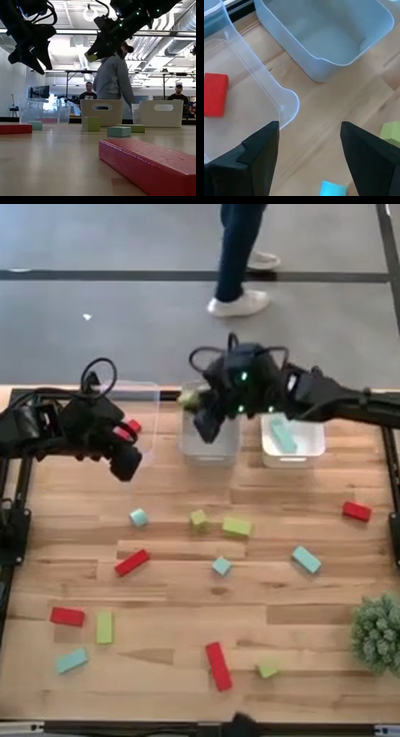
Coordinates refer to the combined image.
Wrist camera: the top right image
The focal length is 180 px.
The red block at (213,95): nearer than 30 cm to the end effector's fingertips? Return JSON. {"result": true}
